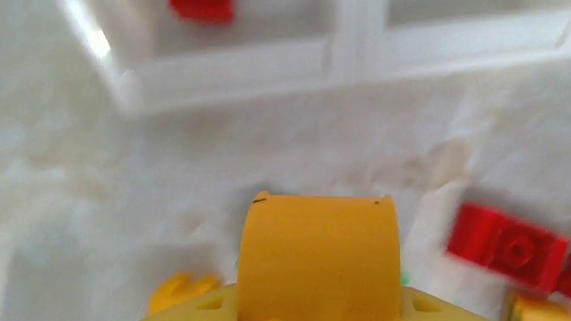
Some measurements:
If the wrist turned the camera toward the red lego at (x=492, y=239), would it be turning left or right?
Right.
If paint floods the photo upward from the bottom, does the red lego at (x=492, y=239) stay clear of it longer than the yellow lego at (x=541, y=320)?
Yes.
